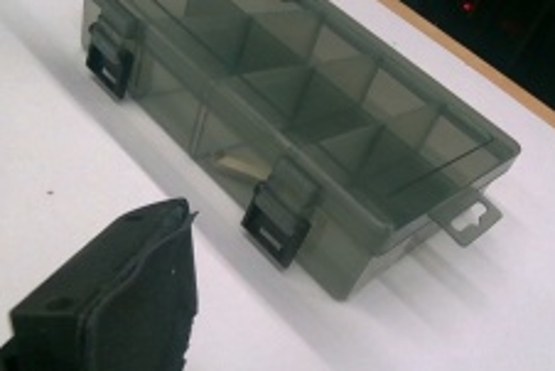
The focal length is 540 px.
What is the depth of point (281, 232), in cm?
20.6
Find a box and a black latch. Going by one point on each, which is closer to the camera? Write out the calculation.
Box: pixel (349, 190), depth ≈ 19.4 cm
Black latch: pixel (111, 50), depth ≈ 23.9 cm
Comparison: 19.4 < 23.9
Answer: box
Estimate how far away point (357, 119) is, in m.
0.259
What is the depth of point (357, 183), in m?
0.199
